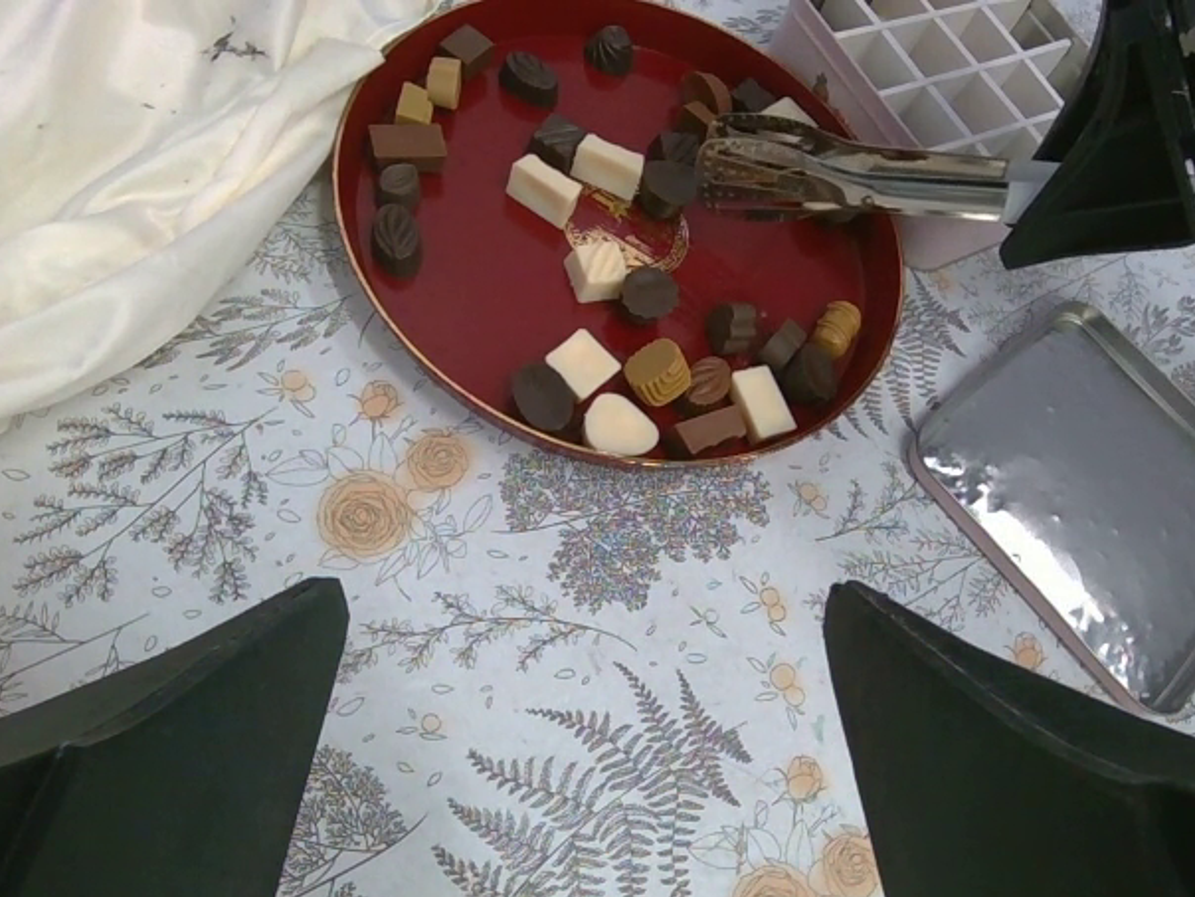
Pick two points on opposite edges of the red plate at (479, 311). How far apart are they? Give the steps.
True size ≈ 29.7 cm
Edge pixels: (343, 232), (895, 232)
Size in the image = 895 − 343 = 552 px
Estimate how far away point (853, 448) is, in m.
0.439
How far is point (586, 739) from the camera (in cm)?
35.1
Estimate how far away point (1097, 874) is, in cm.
7.0
